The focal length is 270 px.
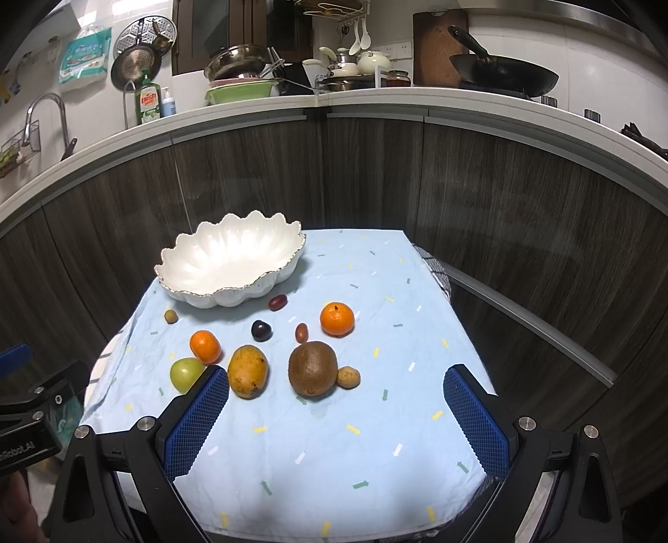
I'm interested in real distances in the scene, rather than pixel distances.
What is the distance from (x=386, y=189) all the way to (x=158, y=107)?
0.926 m

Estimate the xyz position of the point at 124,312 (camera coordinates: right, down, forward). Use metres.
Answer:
(-0.612, 0.108, 0.594)

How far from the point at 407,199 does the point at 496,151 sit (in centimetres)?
25.3

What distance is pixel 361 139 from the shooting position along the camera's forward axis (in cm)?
63.6

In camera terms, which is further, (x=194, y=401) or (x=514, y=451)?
(x=194, y=401)

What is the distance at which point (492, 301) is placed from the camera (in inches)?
19.59

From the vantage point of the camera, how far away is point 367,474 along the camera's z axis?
0.637 ft

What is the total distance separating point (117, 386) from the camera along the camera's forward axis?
0.260 m

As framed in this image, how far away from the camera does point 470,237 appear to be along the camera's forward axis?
49.5 centimetres

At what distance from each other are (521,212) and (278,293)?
453 mm

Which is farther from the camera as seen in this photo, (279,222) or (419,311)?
(279,222)

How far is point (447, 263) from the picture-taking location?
573 mm

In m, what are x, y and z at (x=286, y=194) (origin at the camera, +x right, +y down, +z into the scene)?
(-0.146, -0.238, 0.793)

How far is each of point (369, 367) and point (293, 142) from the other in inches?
26.41

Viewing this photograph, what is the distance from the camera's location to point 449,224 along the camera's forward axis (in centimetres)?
52.8

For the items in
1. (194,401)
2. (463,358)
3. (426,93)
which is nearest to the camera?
(194,401)

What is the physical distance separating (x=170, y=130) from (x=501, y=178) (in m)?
0.713

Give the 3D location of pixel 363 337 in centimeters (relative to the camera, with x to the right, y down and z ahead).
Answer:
(3.9, 8.8, 35.0)

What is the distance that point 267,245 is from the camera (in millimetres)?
547

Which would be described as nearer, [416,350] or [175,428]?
[175,428]

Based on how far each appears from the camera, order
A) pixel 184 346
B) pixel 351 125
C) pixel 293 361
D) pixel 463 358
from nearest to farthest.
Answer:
1. pixel 293 361
2. pixel 463 358
3. pixel 184 346
4. pixel 351 125

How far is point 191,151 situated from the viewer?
1.827 ft

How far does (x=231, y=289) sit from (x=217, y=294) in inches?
0.90
